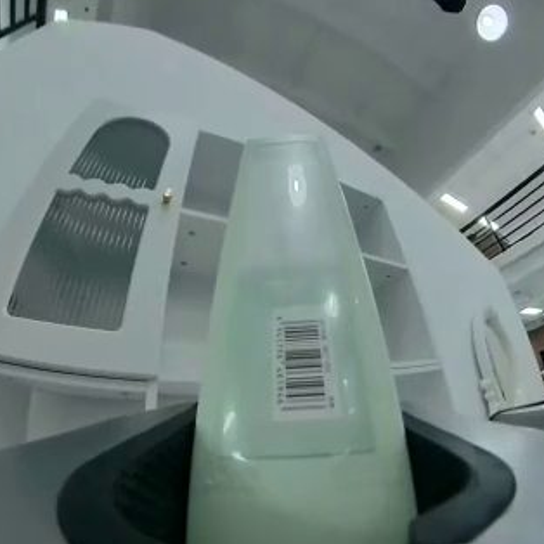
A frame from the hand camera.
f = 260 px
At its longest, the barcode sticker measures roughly 4 centimeters.
